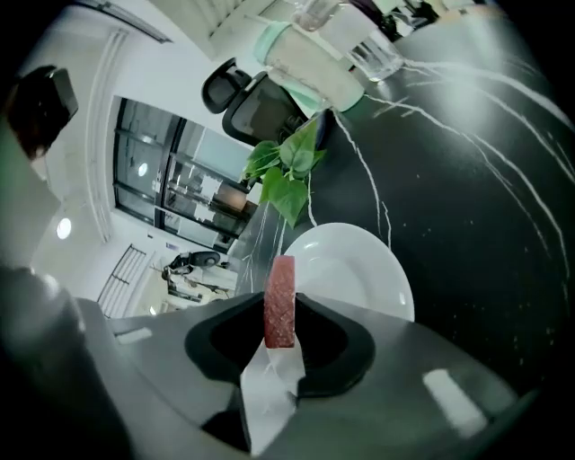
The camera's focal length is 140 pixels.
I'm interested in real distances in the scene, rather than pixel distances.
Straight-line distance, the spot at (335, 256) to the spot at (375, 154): 110 mm.
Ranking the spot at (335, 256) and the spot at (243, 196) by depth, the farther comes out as the spot at (243, 196).
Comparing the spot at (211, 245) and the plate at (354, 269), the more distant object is the spot at (211, 245).
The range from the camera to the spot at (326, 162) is 190 mm.
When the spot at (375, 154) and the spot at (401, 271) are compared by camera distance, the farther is the spot at (375, 154).
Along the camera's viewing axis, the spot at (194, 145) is 2324 mm out.
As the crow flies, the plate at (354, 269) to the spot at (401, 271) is 33 mm.
